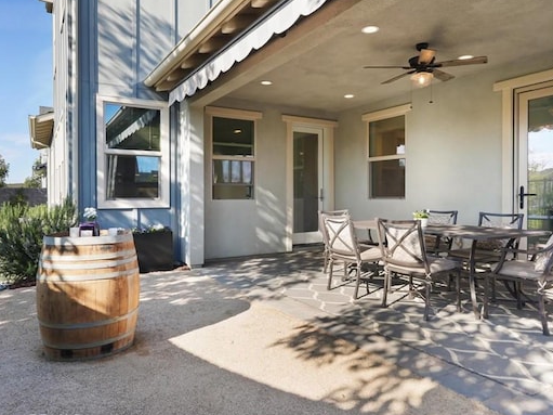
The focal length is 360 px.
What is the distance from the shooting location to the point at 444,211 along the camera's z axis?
540 cm

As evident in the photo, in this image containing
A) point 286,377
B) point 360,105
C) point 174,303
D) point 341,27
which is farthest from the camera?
point 360,105

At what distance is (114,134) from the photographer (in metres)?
5.03

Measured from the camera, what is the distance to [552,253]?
2.89m

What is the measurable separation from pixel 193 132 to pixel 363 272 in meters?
3.15

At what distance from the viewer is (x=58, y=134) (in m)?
7.47

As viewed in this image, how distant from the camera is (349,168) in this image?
736 cm

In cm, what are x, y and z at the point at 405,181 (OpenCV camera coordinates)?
(223, -46, 639)

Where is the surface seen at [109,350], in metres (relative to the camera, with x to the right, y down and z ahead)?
(-1.12, 0.96, 2.44)

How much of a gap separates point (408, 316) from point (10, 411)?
115 inches

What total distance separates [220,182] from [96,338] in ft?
13.5

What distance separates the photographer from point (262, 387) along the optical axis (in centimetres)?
210

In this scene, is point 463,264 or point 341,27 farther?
point 463,264

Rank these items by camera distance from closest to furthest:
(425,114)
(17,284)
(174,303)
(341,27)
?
(341,27) < (174,303) < (17,284) < (425,114)

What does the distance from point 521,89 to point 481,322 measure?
333 centimetres

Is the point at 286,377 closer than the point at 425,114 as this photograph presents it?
Yes

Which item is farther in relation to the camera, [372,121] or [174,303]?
[372,121]

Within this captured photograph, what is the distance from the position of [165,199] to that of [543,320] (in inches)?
182

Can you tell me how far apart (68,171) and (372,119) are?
5.25m

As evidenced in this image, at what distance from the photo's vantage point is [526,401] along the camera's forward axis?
1988mm

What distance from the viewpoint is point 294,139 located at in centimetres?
730

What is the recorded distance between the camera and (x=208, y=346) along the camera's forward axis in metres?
2.66

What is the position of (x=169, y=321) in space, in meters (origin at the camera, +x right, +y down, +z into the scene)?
(-0.93, 0.99, 3.16)
